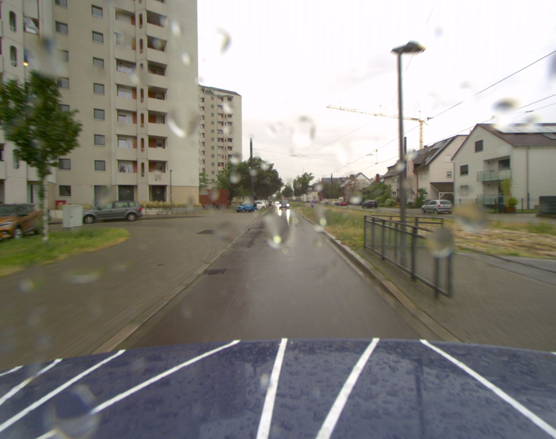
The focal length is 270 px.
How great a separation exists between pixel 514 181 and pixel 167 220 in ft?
117

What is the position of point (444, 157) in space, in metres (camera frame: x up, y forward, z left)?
(10.42, 44.03, -27.90)

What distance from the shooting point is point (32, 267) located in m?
6.47

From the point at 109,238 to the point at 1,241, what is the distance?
3184 mm

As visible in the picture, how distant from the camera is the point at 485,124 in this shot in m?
32.6

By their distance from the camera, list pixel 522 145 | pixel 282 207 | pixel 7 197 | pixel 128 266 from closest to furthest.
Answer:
pixel 128 266
pixel 7 197
pixel 522 145
pixel 282 207

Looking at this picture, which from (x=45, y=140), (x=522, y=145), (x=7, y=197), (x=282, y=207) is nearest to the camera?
(x=45, y=140)

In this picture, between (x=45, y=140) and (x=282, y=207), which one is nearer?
(x=45, y=140)

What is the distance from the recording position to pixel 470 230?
43.8 ft

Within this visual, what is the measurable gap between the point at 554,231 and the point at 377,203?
3734 cm

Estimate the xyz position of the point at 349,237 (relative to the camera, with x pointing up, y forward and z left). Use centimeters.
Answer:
(-66, 998, -267)

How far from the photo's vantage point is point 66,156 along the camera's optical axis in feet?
28.8

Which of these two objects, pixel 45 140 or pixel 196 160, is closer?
pixel 45 140

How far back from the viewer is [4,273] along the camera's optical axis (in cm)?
602

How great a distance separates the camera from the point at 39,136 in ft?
25.3

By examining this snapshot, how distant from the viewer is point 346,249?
7981 mm

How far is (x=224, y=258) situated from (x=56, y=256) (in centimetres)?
452

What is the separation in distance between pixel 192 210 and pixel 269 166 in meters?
25.0

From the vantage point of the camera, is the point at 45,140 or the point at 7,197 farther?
the point at 7,197

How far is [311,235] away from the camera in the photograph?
11958 millimetres

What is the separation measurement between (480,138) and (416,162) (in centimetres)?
1427

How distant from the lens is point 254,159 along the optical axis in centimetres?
4965

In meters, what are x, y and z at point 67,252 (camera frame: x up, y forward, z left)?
(-0.90, 7.88, 5.93)
